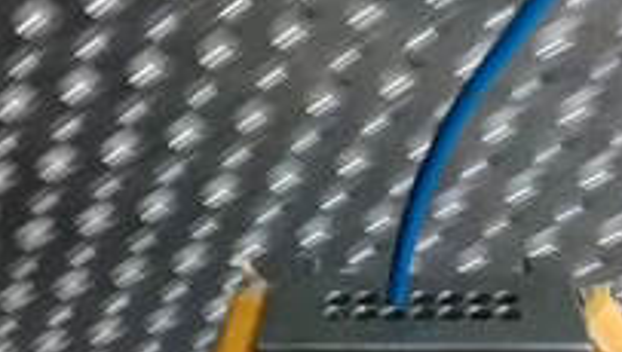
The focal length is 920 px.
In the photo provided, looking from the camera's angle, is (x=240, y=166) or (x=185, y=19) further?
(x=240, y=166)

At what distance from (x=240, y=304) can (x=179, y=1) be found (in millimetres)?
118

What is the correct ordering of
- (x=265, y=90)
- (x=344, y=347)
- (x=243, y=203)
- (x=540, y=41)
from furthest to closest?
(x=243, y=203), (x=265, y=90), (x=540, y=41), (x=344, y=347)

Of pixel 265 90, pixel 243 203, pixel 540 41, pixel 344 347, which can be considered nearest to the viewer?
pixel 344 347

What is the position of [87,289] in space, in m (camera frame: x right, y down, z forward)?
(-0.067, 0.034, 0.288)

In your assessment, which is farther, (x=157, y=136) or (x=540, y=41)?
(x=157, y=136)

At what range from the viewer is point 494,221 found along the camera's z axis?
0.25 metres

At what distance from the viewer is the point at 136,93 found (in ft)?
0.80

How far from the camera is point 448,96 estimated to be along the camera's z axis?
22.8 cm

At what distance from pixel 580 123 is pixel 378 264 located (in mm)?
72

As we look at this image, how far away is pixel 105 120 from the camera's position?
0.25 m

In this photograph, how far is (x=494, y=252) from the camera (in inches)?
9.95

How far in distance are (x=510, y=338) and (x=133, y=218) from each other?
0.18m

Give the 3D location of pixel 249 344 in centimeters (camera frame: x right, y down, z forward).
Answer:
(-0.8, 2.2, 12.1)

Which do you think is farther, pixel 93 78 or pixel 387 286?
pixel 93 78

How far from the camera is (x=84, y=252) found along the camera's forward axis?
0.28 meters

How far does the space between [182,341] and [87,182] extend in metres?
0.06

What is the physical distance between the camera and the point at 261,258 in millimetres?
269

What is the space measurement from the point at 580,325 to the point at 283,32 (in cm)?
13.4

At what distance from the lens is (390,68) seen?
22.7cm

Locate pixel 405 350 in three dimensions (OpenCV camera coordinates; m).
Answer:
(0.011, 0.021, 0.110)

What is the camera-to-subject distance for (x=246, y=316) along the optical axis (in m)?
0.12
